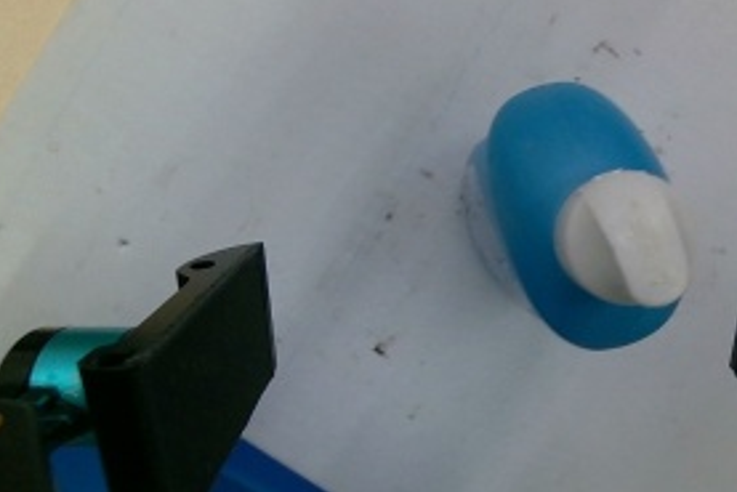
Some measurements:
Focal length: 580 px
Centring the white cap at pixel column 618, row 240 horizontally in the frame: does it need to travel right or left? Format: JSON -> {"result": "left"}
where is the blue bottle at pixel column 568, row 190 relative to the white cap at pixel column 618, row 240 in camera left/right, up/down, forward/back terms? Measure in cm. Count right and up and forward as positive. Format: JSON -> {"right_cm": -0.7, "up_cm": 1.4, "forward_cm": 2.1}
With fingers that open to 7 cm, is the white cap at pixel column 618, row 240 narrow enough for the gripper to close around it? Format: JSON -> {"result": true}
